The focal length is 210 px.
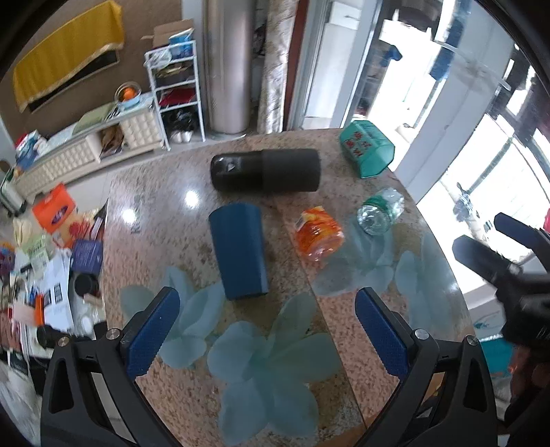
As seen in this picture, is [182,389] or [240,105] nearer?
[182,389]

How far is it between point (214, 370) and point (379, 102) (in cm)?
219.0

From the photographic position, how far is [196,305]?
26.6cm

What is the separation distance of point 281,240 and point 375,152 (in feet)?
0.81

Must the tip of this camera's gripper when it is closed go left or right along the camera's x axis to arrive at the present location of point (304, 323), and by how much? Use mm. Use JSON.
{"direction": "right", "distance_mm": 46}

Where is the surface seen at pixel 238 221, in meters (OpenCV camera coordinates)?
(-0.039, -0.008, 0.258)

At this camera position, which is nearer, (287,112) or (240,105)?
(240,105)

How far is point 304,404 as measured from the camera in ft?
0.68

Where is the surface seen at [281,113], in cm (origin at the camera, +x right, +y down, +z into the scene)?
(8.1, -87.6, 144.2)

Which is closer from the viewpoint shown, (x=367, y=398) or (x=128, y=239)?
(x=367, y=398)

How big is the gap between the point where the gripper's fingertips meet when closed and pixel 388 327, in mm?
77

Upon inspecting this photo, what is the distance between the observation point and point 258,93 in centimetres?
142.2

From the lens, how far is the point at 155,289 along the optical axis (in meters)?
0.27

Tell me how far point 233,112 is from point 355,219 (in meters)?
1.42

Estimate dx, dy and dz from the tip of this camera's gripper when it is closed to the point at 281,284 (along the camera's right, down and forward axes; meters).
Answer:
(0.015, 0.044, 0.163)

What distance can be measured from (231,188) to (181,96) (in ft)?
4.72

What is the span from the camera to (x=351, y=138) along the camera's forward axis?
0.38 metres

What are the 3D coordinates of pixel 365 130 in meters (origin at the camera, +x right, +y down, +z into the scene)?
(0.189, -0.196, 0.360)

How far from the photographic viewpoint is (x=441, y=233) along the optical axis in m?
1.38

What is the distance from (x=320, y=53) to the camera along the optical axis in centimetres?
107.8

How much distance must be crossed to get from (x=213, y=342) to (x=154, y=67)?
1484 millimetres

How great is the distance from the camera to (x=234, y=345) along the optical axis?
0.24 meters

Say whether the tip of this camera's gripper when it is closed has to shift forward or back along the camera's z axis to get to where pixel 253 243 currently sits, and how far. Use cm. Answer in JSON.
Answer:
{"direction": "forward", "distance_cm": 12.6}

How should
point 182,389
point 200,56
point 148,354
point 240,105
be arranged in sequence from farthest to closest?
point 240,105 → point 200,56 → point 182,389 → point 148,354

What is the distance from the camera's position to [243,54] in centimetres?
104.3

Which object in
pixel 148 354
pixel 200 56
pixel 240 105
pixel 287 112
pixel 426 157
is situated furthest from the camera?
pixel 287 112

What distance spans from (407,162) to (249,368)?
84.5 cm
